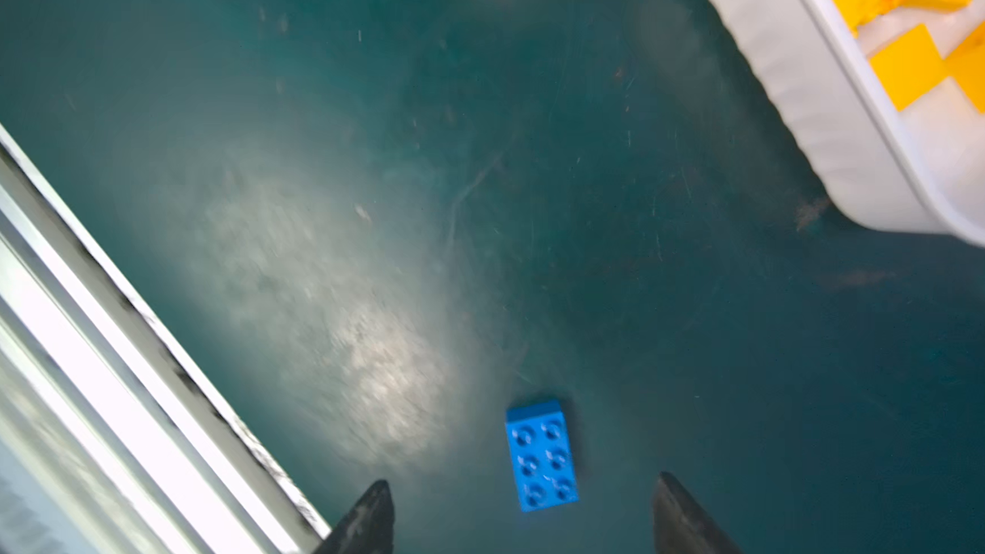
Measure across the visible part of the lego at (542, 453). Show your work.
Physical size: about 3.3 cm
Opposite edges: (511, 459), (571, 449)
Size in the image = sqrt((571 - 511)^2 + (459 - 449)^2) = 61 px
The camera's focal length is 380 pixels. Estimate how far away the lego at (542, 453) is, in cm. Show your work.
Distance = focal length * physical size / size in the image = 380 * 3.3 / 61 = 20.6 cm
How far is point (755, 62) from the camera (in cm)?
20.8
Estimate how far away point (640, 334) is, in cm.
22.5
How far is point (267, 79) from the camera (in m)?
0.210
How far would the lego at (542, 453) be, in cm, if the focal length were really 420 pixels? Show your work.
Distance = focal length * physical size / size in the image = 420 * 3.3 / 61 = 22.7 cm
